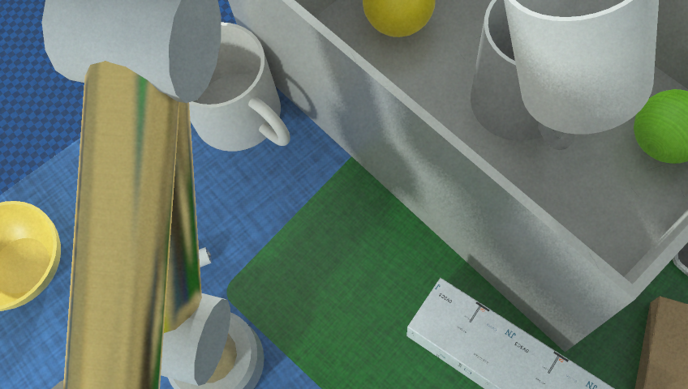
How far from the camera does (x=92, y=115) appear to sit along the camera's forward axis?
291mm

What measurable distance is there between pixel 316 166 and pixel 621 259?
267 mm

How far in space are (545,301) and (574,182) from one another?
0.457ft

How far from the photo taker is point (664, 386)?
0.485 metres

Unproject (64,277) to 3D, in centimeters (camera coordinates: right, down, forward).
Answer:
(-24.0, 7.1, 57.9)

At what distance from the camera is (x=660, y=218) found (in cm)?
55.4

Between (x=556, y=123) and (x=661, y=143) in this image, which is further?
(x=661, y=143)

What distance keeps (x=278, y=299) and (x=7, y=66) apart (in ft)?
4.776

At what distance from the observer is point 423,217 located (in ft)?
1.847

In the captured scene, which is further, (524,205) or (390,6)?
(390,6)

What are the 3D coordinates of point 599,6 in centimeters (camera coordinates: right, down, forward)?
(17.3, -12.8, 45.8)

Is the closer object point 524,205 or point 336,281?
point 524,205

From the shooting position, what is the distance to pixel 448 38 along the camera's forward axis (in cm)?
63.7

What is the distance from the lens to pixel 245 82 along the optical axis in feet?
2.086

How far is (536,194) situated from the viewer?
570mm

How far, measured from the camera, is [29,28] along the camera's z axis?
5.719 feet

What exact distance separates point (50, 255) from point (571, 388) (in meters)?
0.436

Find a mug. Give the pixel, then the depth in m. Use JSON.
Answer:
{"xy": [242, 111], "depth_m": 0.558}
